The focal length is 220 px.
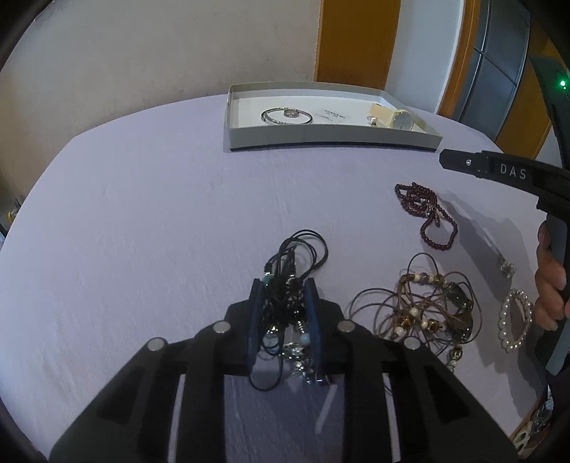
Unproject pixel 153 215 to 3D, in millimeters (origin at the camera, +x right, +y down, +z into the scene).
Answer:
(-113, -15, 163)

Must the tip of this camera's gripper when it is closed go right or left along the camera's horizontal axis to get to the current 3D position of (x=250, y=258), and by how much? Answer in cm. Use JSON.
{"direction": "left", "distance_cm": 2.3}

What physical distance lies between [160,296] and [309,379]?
0.342 ft

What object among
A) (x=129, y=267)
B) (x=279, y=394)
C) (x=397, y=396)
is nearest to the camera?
(x=397, y=396)

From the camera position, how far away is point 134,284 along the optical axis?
125 millimetres

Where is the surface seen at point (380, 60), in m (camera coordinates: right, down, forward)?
(0.200, -0.364, 0.320)

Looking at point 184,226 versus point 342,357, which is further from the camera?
point 184,226

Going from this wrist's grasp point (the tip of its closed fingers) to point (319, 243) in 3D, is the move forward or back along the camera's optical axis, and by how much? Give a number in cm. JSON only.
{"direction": "forward", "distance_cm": 2.3}

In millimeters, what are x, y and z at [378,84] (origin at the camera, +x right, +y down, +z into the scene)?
(206, -330, 369)

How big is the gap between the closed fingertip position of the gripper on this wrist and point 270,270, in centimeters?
1.5

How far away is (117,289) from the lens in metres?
0.120

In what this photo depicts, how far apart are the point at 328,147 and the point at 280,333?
0.201 meters

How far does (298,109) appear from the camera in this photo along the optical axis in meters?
0.296

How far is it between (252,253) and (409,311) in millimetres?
112

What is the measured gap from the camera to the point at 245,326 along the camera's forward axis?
0.078 m

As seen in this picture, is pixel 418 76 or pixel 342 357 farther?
pixel 418 76

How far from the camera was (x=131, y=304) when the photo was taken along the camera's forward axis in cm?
11.6

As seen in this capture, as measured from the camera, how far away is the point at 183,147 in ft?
0.745

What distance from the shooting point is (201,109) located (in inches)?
11.90

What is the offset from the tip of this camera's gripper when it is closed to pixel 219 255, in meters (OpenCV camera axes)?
(-0.044, -0.019, 0.013)

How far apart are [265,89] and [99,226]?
33.1 cm

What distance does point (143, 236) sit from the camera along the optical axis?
15.0 centimetres

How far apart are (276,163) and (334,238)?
0.099 metres

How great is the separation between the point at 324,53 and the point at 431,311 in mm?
448

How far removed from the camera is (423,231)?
0.162 m

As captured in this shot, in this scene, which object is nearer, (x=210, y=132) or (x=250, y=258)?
(x=250, y=258)

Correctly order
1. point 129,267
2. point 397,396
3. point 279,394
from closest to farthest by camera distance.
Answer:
point 397,396, point 279,394, point 129,267
